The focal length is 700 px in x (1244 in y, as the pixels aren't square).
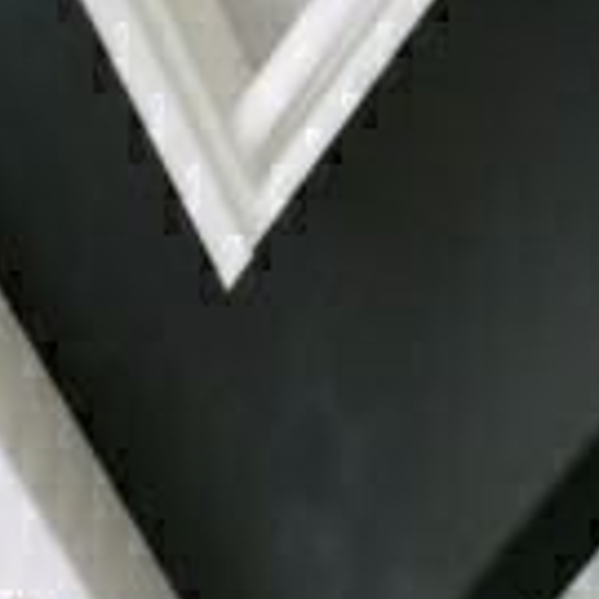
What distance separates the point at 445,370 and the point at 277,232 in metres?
0.05

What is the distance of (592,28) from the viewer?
18.4 centimetres

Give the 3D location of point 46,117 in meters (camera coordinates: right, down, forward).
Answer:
(-0.068, -0.028, 0.195)

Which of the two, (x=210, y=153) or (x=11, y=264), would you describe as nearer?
(x=210, y=153)

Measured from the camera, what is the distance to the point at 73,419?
21.0cm

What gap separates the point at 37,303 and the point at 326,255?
82mm

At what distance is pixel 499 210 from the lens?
193 mm

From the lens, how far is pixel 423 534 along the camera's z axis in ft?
0.69

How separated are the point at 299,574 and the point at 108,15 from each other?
12.0 cm

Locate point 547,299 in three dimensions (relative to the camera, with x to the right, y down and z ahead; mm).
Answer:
(71, 0, 197)

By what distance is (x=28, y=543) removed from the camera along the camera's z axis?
7.29 inches

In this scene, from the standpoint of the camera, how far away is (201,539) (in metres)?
0.22

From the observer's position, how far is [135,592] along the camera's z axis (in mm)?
204

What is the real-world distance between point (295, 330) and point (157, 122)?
0.08 m

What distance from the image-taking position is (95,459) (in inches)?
8.29

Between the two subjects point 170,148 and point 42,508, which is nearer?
point 170,148

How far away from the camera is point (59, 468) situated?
197 mm

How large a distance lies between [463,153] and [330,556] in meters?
0.08

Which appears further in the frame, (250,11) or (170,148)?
(250,11)

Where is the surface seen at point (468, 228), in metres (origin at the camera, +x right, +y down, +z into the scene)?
(0.047, -0.011, 0.194)

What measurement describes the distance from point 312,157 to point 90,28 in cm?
8.3
